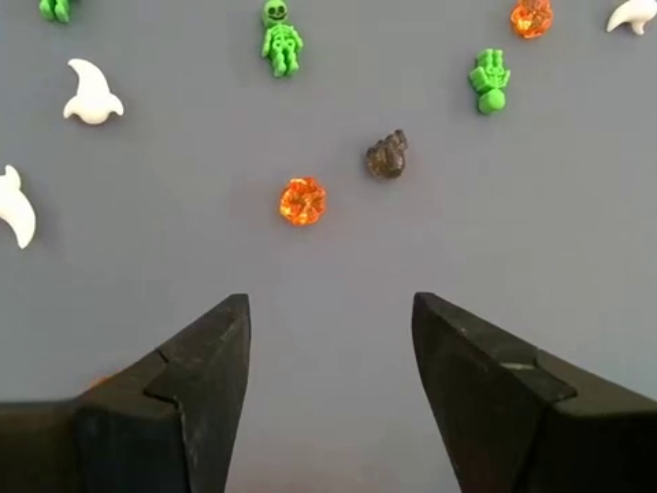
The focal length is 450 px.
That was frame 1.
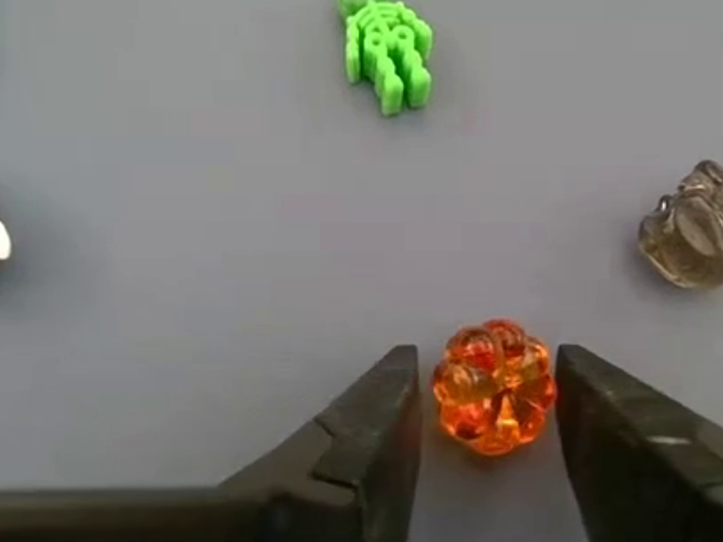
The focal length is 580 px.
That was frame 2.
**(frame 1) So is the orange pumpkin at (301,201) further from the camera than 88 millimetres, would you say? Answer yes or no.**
Yes

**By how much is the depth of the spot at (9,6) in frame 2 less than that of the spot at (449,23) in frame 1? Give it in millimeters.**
120 millimetres

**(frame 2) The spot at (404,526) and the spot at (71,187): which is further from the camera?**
The spot at (71,187)

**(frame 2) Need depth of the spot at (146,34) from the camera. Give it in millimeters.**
136 millimetres

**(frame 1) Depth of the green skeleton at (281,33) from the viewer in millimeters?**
213 millimetres

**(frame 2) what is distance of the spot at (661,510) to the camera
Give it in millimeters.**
62 millimetres

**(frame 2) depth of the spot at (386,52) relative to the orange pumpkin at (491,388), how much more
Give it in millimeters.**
26 millimetres

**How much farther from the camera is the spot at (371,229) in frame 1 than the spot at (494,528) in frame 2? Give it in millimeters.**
137 millimetres

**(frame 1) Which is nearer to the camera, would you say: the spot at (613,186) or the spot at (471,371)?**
The spot at (471,371)

